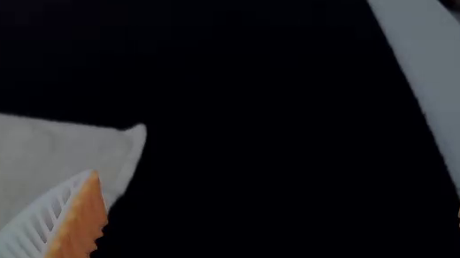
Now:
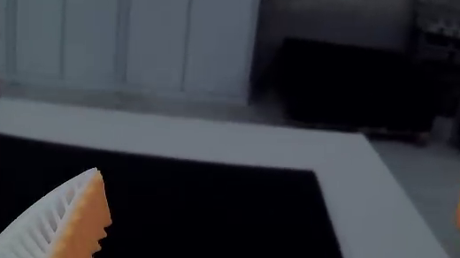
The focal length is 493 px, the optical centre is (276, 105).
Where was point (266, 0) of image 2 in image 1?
out of view
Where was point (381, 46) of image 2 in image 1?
out of view
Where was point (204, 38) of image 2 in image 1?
out of view
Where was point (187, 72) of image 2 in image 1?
out of view
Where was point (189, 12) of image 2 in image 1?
out of view
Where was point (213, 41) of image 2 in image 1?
out of view
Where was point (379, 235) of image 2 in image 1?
[435, 50]
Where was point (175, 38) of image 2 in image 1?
out of view
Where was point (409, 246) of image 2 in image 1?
out of view
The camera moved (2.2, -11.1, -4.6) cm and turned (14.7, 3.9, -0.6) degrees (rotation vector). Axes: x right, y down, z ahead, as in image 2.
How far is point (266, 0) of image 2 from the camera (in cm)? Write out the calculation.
In image 1: out of view, so can't triangulate
Depth ≈ 392.9 cm
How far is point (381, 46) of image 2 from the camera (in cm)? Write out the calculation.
In image 1: out of view, so can't triangulate
Depth ≈ 412.2 cm
